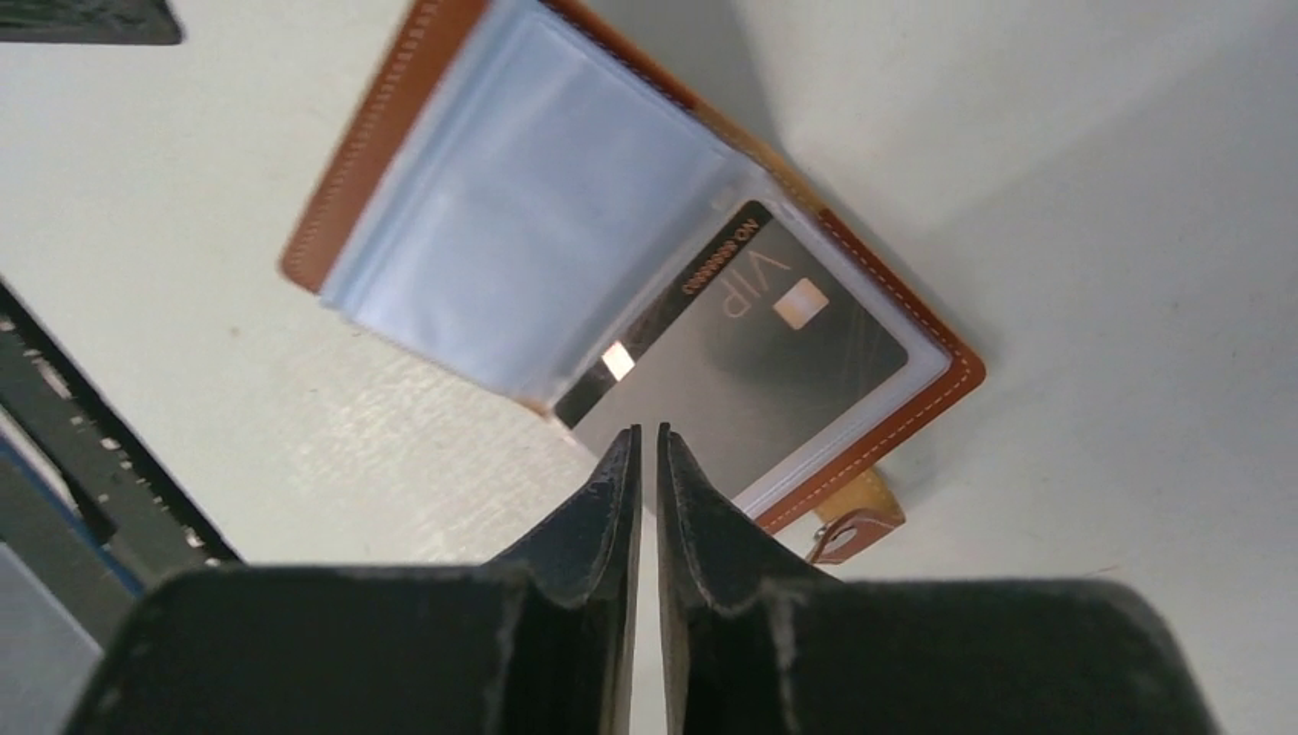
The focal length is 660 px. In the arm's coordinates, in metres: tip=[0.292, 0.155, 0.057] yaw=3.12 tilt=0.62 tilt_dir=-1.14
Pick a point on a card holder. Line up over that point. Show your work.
Card holder: pixel (538, 182)
Spot straight below the gripper: (682, 395)
Offset right in the image ≈ -0.028 m
Offset up in the image ≈ 0.055 m
Image right, in the arm's axes = (cos(yaw), sin(yaw)) = (cos(3.12), sin(3.12)) = (-1.000, 0.022)
Image up, in the arm's axes = (-sin(yaw), cos(yaw)) = (-0.022, -1.000)
Move = offset right × image right + offset up × image up = -0.028 × (-1.000, 0.022) + 0.055 × (-0.022, -1.000) = (0.027, -0.056) m
Target = tip + move = (0.292, 0.155) + (0.027, -0.056) = (0.319, 0.099) m
Distance to move = √(0.027² + (-0.056)²) = 0.062 m
Lined up to begin with (within 0.02 m)? 0.062 ≥ 0.02, so no
